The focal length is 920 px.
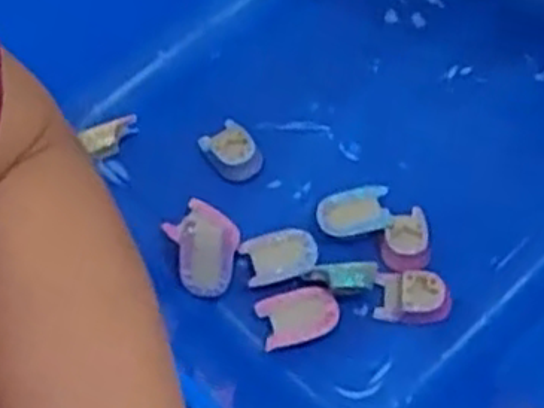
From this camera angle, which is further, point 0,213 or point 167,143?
point 167,143

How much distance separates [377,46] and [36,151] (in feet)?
1.74

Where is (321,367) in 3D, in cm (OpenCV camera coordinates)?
(3.5, 11.5, 65.0)

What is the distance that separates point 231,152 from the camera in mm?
725

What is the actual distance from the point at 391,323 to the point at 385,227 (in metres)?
0.07

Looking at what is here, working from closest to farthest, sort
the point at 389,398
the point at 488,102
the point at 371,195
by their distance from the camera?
the point at 389,398 → the point at 371,195 → the point at 488,102

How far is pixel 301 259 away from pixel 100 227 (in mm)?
354

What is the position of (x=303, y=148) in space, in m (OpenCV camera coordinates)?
(0.025, -0.045, 0.747)

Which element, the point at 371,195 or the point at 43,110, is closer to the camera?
the point at 43,110

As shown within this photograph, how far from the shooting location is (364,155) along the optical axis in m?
0.74

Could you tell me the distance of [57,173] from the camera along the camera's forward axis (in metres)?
0.33

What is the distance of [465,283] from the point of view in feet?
2.23

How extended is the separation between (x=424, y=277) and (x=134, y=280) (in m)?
0.38

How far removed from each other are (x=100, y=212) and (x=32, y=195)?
2.6 cm

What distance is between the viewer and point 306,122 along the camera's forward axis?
753 mm

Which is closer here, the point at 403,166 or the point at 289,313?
the point at 289,313

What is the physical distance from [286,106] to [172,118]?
9.6 cm

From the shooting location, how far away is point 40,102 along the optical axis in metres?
0.34

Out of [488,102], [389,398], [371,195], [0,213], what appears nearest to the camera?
[0,213]

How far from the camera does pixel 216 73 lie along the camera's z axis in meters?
0.80

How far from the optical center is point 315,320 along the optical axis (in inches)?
25.67

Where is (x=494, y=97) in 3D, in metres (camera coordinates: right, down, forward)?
(0.189, -0.091, 0.785)

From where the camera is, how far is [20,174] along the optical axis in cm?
31.9
